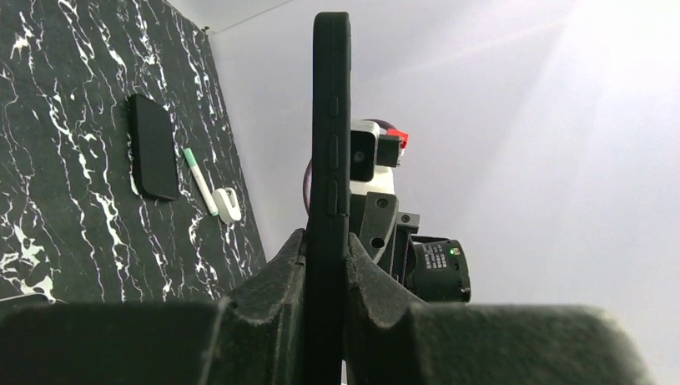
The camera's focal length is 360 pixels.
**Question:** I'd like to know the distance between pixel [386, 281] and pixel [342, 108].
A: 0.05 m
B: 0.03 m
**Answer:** A: 0.05 m

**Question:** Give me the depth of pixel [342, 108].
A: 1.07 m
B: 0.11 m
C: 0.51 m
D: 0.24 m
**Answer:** B: 0.11 m

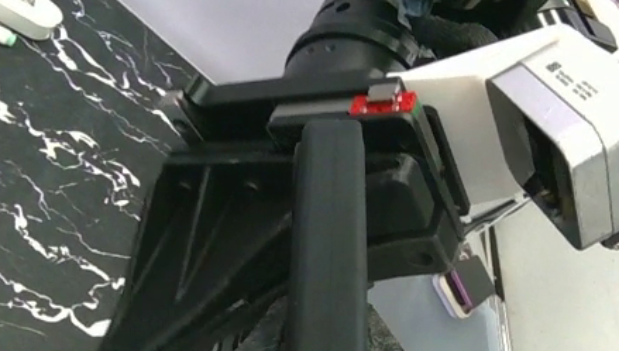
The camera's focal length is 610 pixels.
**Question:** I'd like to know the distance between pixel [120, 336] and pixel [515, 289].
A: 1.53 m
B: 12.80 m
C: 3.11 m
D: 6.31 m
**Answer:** C: 3.11 m

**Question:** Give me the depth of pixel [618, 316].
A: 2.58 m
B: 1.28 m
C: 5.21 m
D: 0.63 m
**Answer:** A: 2.58 m

